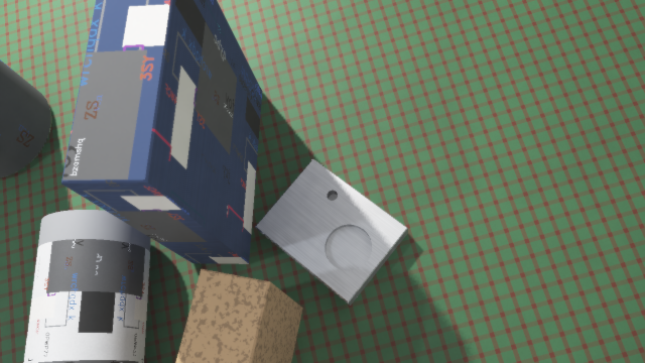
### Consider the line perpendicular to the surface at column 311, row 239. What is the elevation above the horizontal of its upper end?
90°.

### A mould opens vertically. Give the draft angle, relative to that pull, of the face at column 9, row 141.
0°.

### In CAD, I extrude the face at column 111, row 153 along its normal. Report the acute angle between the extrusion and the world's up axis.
0°.

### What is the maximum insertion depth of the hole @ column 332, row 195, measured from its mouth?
0.6 cm.

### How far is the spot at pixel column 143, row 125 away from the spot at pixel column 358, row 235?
14.7 cm.

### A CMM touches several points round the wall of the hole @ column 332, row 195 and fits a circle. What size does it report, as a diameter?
0.6 cm.

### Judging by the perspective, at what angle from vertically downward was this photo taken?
21°.

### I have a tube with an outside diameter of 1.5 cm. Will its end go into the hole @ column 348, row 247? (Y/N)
Y.

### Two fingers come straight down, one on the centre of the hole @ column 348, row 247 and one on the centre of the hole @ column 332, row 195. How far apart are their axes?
3.0 cm.

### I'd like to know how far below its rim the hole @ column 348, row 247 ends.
0.4 cm.

